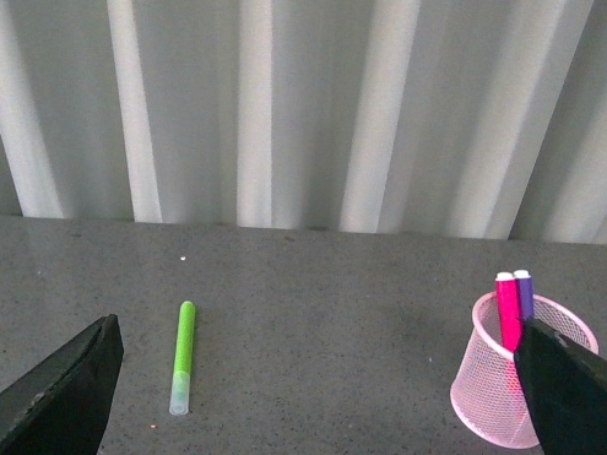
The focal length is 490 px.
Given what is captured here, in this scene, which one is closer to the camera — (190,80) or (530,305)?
(530,305)

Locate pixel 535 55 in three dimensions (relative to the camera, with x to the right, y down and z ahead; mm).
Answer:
(262, -194, 572)

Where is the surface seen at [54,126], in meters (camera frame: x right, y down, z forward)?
(-0.315, -0.127, 0.598)

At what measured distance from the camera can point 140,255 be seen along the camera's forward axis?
599mm

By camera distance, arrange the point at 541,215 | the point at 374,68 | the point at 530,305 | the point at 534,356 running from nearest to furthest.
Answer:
the point at 534,356 < the point at 530,305 < the point at 374,68 < the point at 541,215

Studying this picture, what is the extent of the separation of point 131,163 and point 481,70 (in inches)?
17.78

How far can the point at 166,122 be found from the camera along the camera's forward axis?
23.32 inches

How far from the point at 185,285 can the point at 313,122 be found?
0.837 ft

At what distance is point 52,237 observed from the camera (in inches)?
24.34

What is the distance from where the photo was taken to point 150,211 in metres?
0.659

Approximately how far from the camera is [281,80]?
1.859 feet

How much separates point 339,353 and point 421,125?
0.309m

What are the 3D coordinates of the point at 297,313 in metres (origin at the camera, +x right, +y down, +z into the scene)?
(-0.007, 0.093, 0.530)

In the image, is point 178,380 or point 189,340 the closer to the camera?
point 178,380

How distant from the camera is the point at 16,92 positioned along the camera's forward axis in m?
0.552

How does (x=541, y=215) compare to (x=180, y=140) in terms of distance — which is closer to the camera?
(x=180, y=140)

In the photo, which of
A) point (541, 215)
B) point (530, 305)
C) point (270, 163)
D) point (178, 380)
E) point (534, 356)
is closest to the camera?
point (534, 356)

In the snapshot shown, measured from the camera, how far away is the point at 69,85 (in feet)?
1.941

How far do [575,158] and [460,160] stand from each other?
14.8 centimetres

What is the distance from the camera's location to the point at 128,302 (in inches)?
20.47

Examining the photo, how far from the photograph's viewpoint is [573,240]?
719 millimetres

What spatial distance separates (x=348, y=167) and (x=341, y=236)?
0.095 meters

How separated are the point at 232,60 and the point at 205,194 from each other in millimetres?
192
